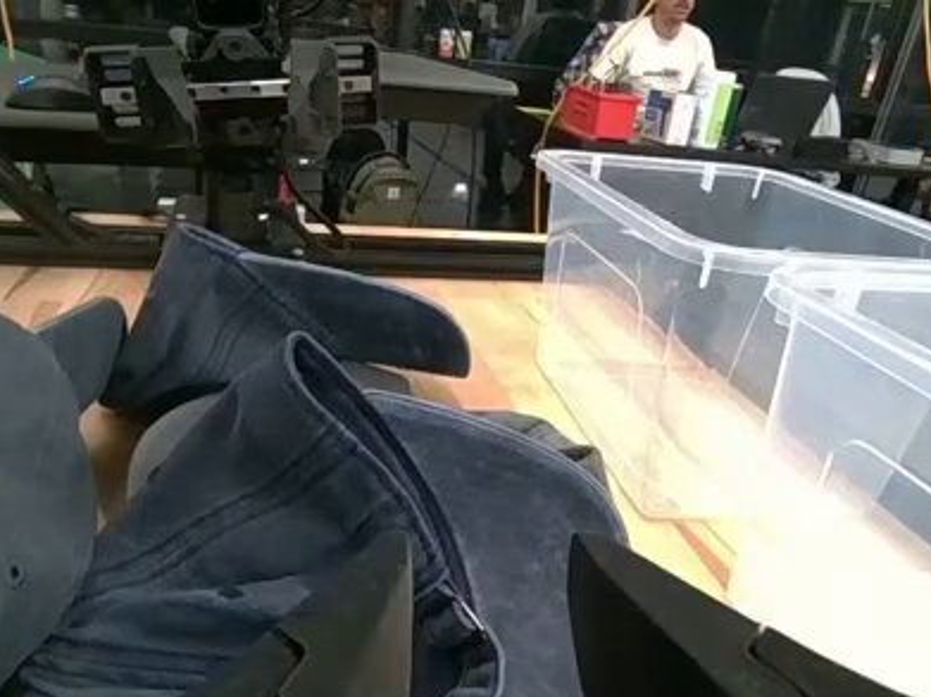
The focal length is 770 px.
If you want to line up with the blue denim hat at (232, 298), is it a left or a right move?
Left.

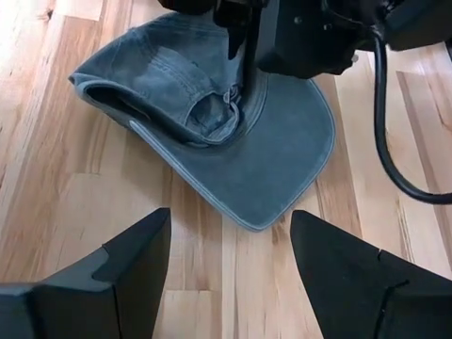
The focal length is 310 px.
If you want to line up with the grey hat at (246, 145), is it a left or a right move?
Right.

